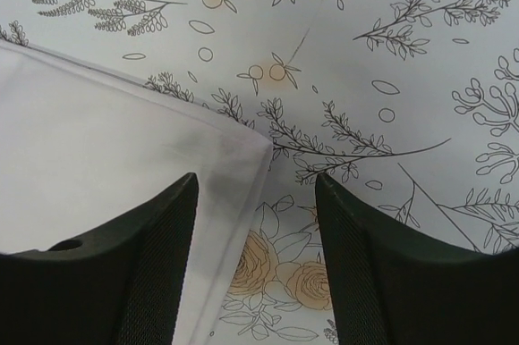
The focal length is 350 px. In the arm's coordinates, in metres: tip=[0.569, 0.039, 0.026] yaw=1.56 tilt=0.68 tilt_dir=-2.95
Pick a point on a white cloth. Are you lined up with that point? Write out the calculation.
White cloth: pixel (76, 145)
Spot straight below the gripper: (259, 174)
Offset right in the picture ~ -0.091 m
Offset up in the picture ~ 0.009 m
Picture right, in the arm's axes = (cos(yaw), sin(yaw)) = (cos(1.56), sin(1.56)) = (0.011, 1.000)
Picture up, in the arm's axes = (-sin(yaw), cos(yaw)) = (-1.000, 0.011)
Move = offset right * picture right + offset up * picture up = -0.091 * (0.011, 1.000) + 0.009 * (-1.000, 0.011) = (-0.010, -0.091) m
New position = tip + move = (0.569, 0.039) + (-0.010, -0.091) = (0.559, -0.052) m
Distance to move = sqrt((-0.010)**2 + (-0.091)**2) = 0.092 m
Lined up (within 0.02 m)? 0.092 >= 0.02, so no
